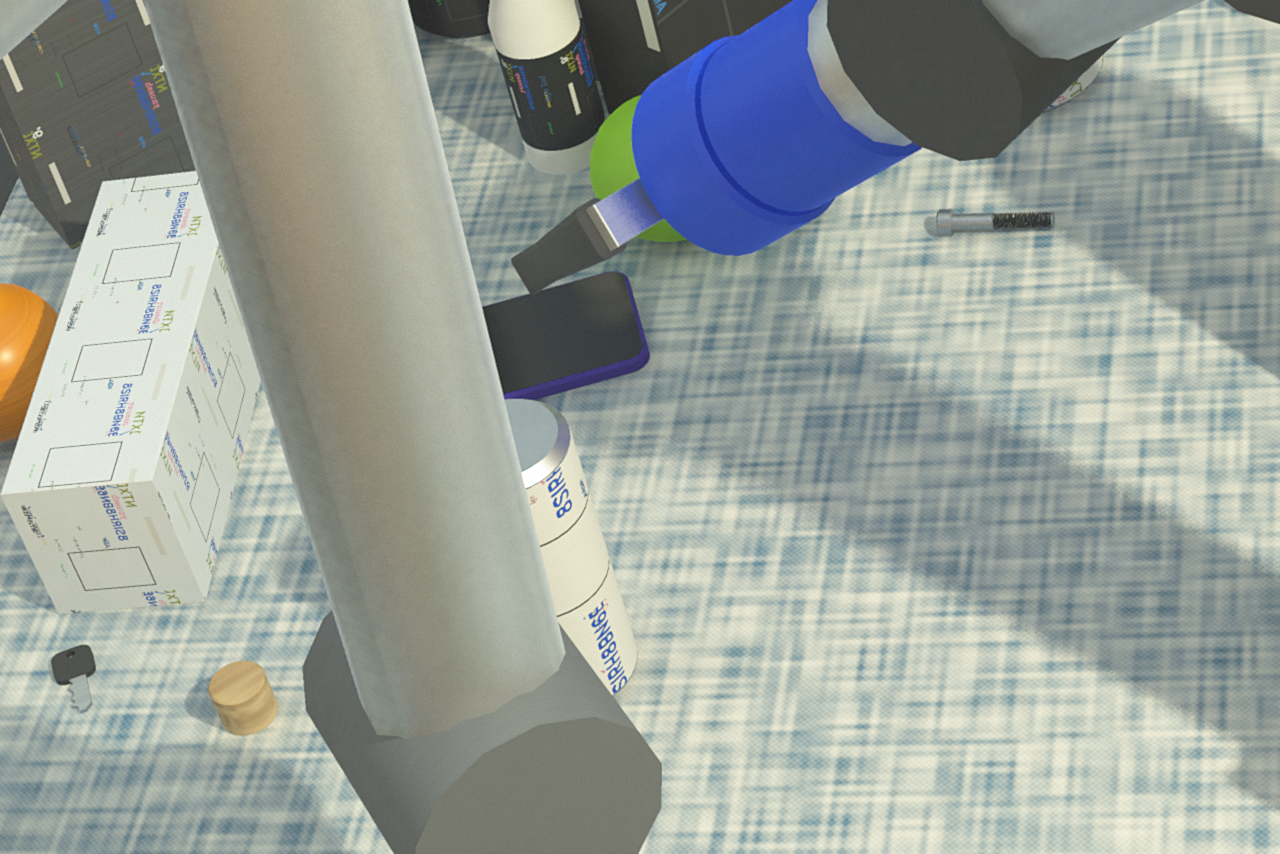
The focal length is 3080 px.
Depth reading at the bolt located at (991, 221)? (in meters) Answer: The camera is 1.41 m from the bolt located at (991, 221).
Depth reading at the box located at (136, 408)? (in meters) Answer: The camera is 1.33 m from the box located at (136, 408).
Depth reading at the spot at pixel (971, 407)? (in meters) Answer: The camera is 1.34 m from the spot at pixel (971, 407).
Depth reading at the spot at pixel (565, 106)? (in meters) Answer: The camera is 1.49 m from the spot at pixel (565, 106).
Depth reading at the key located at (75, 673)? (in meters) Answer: The camera is 1.33 m from the key located at (75, 673).
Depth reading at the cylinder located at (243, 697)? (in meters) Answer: The camera is 1.27 m from the cylinder located at (243, 697).
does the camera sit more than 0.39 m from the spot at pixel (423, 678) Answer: yes
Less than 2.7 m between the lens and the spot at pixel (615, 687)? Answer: yes
